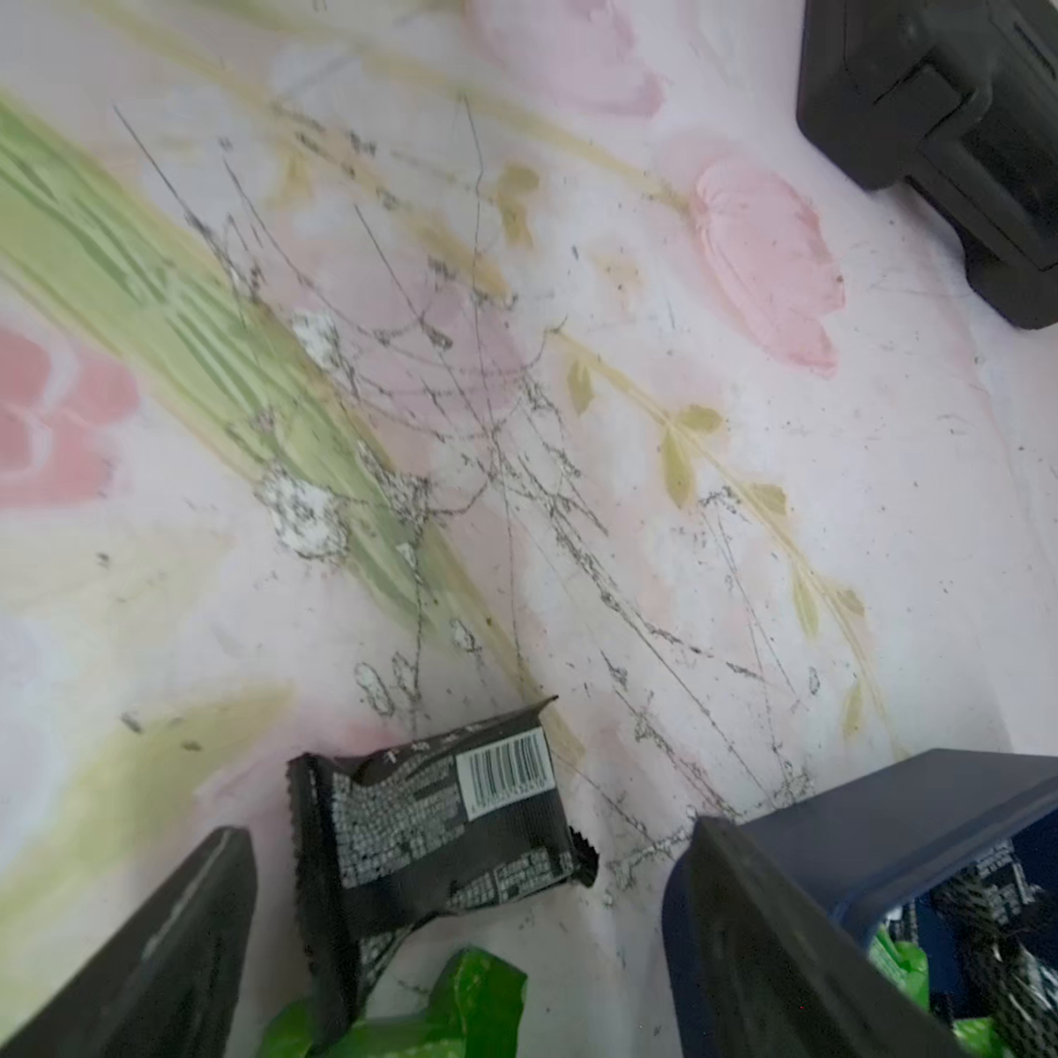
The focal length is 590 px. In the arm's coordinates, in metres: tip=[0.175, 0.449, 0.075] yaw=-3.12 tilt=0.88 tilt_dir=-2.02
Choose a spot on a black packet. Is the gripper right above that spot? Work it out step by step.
Black packet: at (430, 828)
Going straight down, the gripper lands at: (374, 817)
Offset right in the picture: about 0.014 m
Offset up in the picture: about -0.003 m
Picture right, in the arm's axes = (cos(yaw), sin(yaw)) = (cos(-3.12), sin(-3.12)) = (-1.000, -0.022)
Picture up, in the arm's axes = (-sin(yaw), cos(yaw)) = (0.022, -1.000)
Move = offset right * picture right + offset up * picture up = 0.014 * (-1.000, -0.022) + (-0.003) * (0.022, -1.000) = (-0.014, 0.003) m
Goal = tip + move = (0.175, 0.449) + (-0.014, 0.003) = (0.161, 0.452) m
Distance to move = sqrt((-0.014)^2 + 0.003^2) = 0.014 m
Lined up (within 0.02 m)? 0.014 < 0.02, so yes
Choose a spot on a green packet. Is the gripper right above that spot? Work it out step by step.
Green packet: at (471, 1019)
Going straight down, the gripper lands at: (374, 817)
Offset right in the picture: about 0.030 m
Offset up in the picture: about -0.044 m
Picture right, in the arm's axes = (cos(yaw), sin(yaw)) = (cos(-3.12), sin(-3.12)) = (-1.000, -0.022)
Picture up, in the arm's axes = (-sin(yaw), cos(yaw)) = (0.022, -1.000)
Move = offset right * picture right + offset up * picture up = 0.030 * (-1.000, -0.022) + (-0.044) * (0.022, -1.000) = (-0.031, 0.043) m
Goal = tip + move = (0.175, 0.449) + (-0.031, 0.043) = (0.144, 0.492) m
Distance to move = sqrt((-0.031)^2 + 0.043^2) = 0.053 m
Lined up (within 0.02 m)? 0.053 >= 0.02, so no
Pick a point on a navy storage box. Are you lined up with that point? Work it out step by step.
Navy storage box: at (876, 839)
Going straight down, the gripper lands at: (374, 817)
Offset right in the picture: about 0.146 m
Offset up in the picture: about -0.011 m
Picture right, in the arm's axes = (cos(yaw), sin(yaw)) = (cos(-3.12), sin(-3.12)) = (-1.000, -0.022)
Picture up, in the arm's axes = (-sin(yaw), cos(yaw)) = (0.022, -1.000)
Move = offset right * picture right + offset up * picture up = 0.146 * (-1.000, -0.022) + (-0.011) * (0.022, -1.000) = (-0.146, 0.008) m
Goal = tip + move = (0.175, 0.449) + (-0.146, 0.008) = (0.029, 0.457) m
Distance to move = sqrt((-0.146)^2 + 0.008^2) = 0.146 m
Lined up (within 0.02 m)? 0.146 >= 0.02, so no
